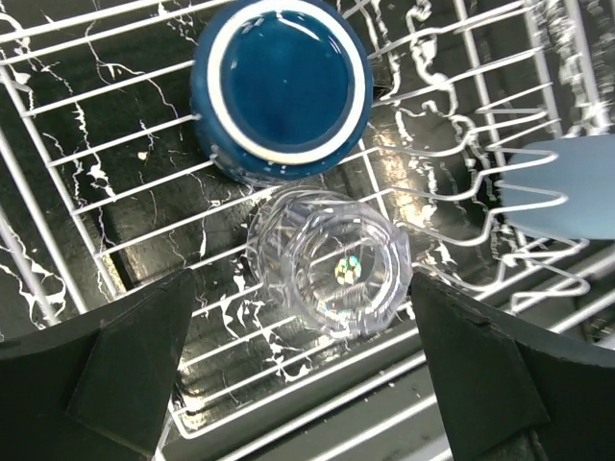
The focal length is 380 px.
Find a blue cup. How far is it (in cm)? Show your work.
Position in the image: (282, 84)
Opposite edges: (192, 93), (371, 93)
Size in pixels = 371 - 192 = 179 px
True size ~ 8.0 cm
Depth = focal length * true size / size in pixels = 380 * 8.0 / 179 = 17.0 cm
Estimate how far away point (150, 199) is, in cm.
25.5
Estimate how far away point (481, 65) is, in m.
0.308
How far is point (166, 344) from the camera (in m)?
0.119
